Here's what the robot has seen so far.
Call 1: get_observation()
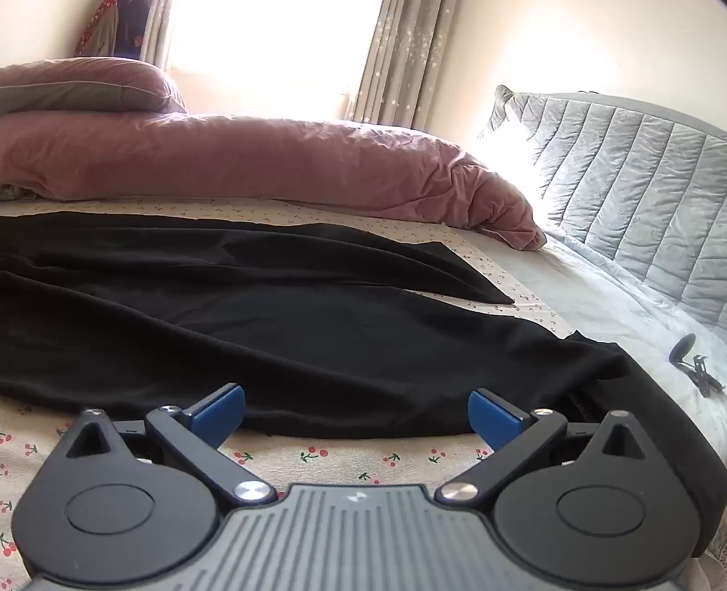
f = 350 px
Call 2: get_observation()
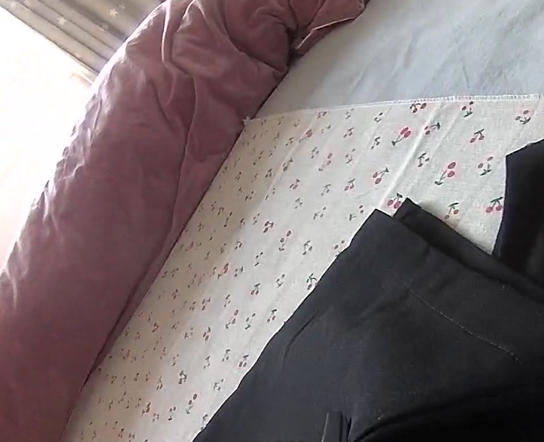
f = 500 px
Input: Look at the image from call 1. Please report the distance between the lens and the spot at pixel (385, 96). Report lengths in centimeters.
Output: Maybe 228.9 centimetres.
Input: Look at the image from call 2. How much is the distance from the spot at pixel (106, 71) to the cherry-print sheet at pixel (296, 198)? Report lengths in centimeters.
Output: Estimated: 50.1 centimetres.
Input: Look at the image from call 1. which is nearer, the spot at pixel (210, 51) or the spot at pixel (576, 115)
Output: The spot at pixel (576, 115) sits closer.
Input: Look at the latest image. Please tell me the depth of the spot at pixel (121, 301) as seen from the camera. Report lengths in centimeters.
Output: That's 65.5 centimetres.
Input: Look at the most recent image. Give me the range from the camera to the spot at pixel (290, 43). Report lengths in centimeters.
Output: Approximately 72.6 centimetres.
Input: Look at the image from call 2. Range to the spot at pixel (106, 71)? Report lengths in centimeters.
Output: Maybe 77.3 centimetres.
